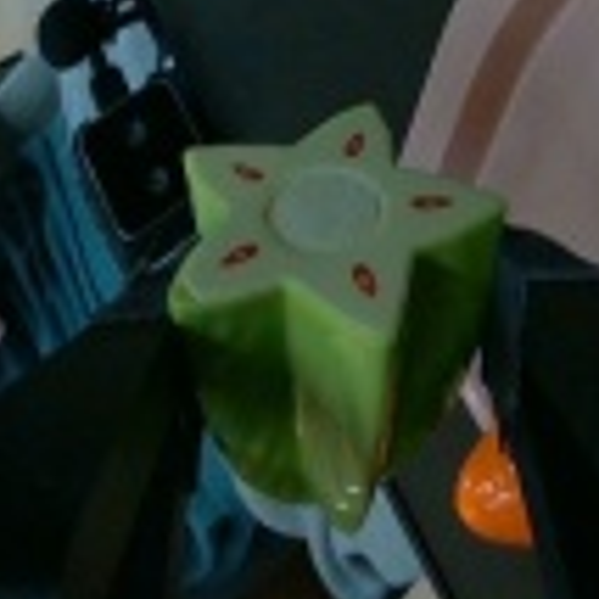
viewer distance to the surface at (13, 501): 3.2 inches
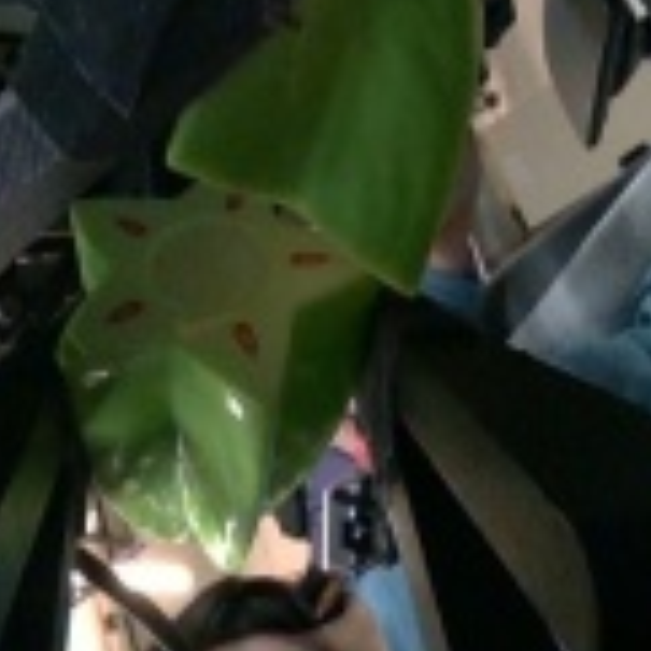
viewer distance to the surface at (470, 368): 4.3 inches
